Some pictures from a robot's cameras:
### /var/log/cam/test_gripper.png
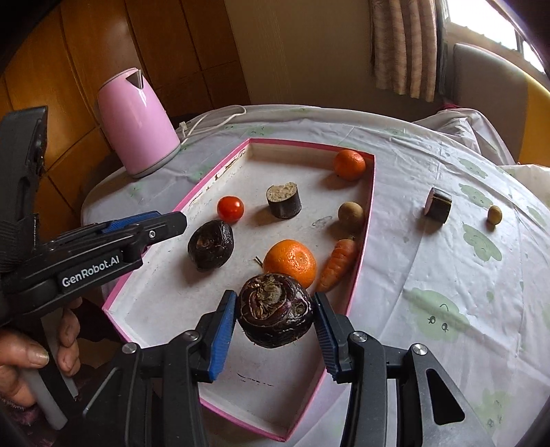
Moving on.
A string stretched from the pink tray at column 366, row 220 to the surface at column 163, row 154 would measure 40.6 centimeters.
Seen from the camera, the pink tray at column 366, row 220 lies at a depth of 17.2 centimeters.
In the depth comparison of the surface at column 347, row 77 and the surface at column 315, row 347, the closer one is the surface at column 315, row 347.
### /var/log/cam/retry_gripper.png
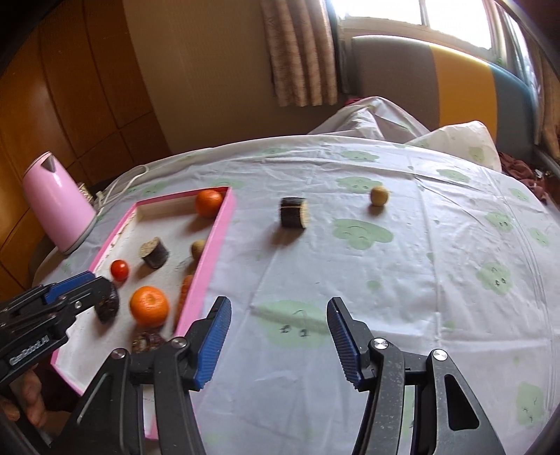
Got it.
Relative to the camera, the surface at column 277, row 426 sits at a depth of 11.0 centimeters.
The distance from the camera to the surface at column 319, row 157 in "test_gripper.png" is 26.7 centimeters.
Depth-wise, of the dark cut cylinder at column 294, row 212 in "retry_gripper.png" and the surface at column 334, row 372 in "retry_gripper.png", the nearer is the surface at column 334, row 372 in "retry_gripper.png".
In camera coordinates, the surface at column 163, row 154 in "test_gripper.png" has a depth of 37.4 centimeters.
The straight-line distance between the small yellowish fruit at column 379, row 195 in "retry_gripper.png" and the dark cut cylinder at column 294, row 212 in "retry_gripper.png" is 11.2 centimeters.
